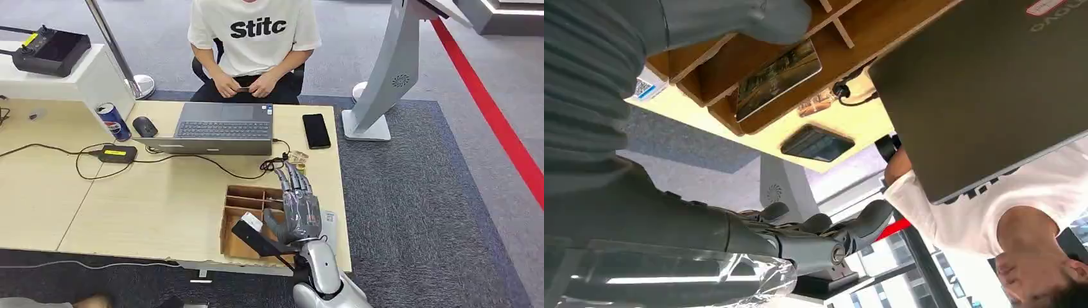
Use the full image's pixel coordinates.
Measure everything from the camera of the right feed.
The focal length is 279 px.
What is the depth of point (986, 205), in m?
0.794
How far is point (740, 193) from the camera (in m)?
2.396
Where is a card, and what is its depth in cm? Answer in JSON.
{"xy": [778, 77], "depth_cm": 15.4}
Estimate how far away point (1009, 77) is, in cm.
23.4
